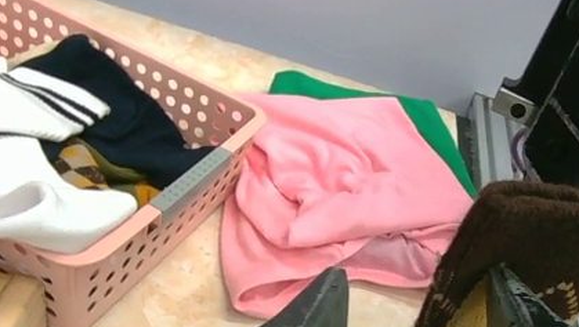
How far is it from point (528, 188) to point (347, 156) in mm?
410

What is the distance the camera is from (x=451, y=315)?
0.451ft

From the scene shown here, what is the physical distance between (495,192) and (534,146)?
9.4 cm

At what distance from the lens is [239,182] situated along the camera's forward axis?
1.668ft

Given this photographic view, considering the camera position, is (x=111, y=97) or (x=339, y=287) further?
(x=111, y=97)

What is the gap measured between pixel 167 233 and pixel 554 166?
12.13 inches

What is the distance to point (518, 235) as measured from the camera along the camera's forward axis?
123 mm

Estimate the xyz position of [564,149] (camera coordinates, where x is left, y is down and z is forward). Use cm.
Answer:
(-9.4, -0.5, 19.2)

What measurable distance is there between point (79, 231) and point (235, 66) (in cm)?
39.5

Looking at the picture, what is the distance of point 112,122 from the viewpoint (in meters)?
0.513

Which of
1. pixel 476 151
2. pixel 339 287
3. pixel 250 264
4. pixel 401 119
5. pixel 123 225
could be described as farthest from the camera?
pixel 476 151

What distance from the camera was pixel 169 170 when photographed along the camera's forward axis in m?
0.491

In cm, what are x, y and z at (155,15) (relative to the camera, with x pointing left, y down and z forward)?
(16.5, -18.8, 83.2)

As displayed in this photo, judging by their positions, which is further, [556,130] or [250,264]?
[250,264]

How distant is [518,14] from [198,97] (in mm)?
429

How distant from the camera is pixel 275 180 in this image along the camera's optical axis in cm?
51.7

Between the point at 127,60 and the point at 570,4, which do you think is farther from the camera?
the point at 127,60

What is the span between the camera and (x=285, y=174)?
52.1 centimetres

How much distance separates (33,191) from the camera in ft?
1.141

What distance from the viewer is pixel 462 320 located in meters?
0.138

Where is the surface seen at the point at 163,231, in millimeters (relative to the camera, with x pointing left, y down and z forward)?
(83, 47, 431)

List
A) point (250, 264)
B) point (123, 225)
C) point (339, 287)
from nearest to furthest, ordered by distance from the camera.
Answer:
1. point (339, 287)
2. point (123, 225)
3. point (250, 264)

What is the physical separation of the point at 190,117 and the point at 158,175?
0.204 feet
